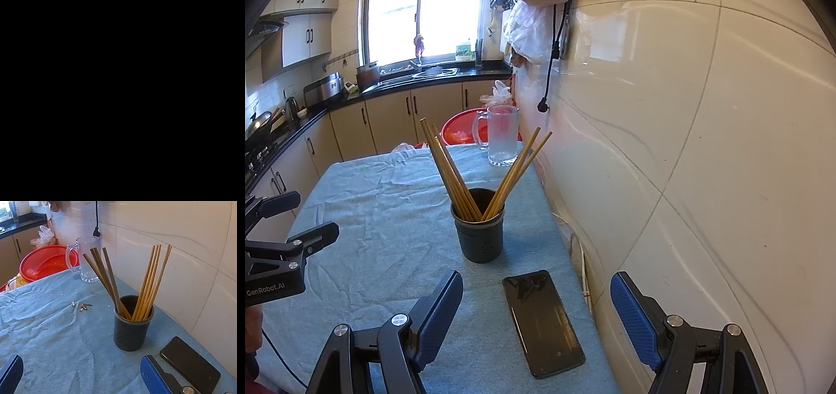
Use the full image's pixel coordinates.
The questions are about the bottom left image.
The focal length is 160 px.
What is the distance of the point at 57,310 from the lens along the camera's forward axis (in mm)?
449

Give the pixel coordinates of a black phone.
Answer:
[190, 365]

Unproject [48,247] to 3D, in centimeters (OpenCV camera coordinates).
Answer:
(-42.4, -32.3, 91.8)

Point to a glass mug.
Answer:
(83,268)

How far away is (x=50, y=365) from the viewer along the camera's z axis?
0.309 meters

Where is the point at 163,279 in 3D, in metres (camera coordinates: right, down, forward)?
(0.166, -0.066, 0.585)

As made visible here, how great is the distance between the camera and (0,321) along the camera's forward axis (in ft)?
1.282

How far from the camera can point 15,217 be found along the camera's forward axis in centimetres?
138.3

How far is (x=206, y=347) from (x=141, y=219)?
1.659ft

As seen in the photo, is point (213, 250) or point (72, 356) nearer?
point (72, 356)

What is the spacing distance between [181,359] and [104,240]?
0.633 metres

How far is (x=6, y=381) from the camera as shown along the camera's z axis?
0.227ft

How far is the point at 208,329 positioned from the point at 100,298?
383 mm

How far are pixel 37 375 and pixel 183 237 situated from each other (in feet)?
1.746

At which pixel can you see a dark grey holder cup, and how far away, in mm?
(130, 330), 313 mm

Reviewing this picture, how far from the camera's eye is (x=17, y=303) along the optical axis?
1.519ft

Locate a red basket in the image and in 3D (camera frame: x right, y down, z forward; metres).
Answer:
[48, 262], at (-0.441, -0.231, 0.961)

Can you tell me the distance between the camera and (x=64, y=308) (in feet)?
1.502

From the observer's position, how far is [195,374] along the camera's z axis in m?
0.308

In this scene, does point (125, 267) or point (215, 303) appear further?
point (125, 267)

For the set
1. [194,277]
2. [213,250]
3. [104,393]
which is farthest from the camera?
[194,277]
